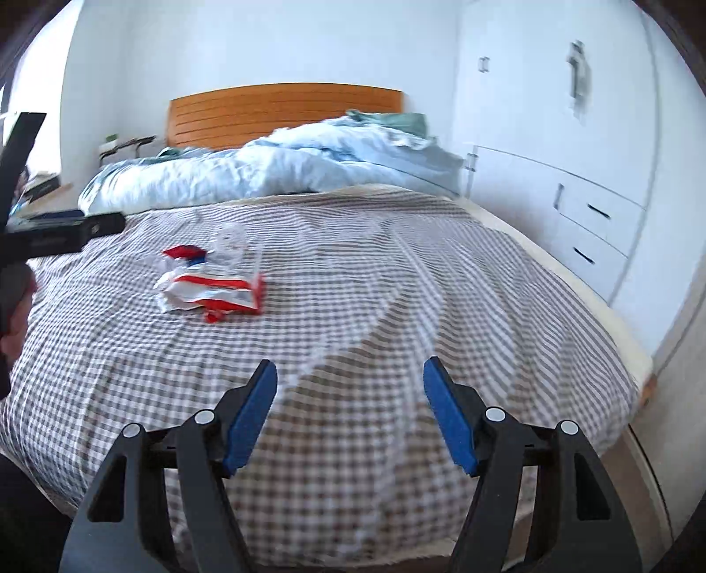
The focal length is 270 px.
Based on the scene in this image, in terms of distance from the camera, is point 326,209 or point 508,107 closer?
point 326,209

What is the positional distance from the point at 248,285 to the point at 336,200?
0.457 meters

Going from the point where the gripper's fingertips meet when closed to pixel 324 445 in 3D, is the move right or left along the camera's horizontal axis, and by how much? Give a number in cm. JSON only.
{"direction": "left", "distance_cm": 2.3}

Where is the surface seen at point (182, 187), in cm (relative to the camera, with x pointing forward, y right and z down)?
(69.2, -53.5, -33.3)

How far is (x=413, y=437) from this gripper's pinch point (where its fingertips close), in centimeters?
11.6

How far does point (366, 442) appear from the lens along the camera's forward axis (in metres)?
0.203

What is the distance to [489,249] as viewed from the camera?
0.555 m

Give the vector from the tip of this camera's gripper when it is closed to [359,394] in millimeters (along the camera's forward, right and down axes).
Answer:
(116, 6, 60)

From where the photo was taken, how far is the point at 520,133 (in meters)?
1.064

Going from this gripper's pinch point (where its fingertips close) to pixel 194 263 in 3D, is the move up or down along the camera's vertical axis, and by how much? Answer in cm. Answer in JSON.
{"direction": "up", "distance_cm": 8.6}

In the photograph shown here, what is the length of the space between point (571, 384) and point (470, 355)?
151 mm

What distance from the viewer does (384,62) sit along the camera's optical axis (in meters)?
1.445

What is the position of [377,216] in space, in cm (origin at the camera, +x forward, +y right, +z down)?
(69.4, 6.8, -19.9)

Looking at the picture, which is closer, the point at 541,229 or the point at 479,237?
the point at 479,237

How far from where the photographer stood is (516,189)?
119.2 cm

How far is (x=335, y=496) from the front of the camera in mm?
160

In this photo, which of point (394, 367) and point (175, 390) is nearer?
point (175, 390)

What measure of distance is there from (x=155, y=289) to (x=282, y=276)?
22.5 cm

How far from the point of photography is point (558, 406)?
0.213 meters

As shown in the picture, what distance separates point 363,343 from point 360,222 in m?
0.424

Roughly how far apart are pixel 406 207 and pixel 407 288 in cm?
40.8

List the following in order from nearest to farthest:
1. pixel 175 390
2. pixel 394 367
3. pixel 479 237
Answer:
pixel 175 390
pixel 394 367
pixel 479 237

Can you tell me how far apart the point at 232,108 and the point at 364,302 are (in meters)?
1.876

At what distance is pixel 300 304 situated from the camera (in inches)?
14.38

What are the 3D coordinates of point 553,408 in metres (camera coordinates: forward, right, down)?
(0.213, 0.218, 0.125)

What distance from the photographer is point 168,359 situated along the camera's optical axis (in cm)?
23.7

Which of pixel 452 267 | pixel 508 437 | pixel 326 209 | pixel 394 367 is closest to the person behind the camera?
pixel 508 437
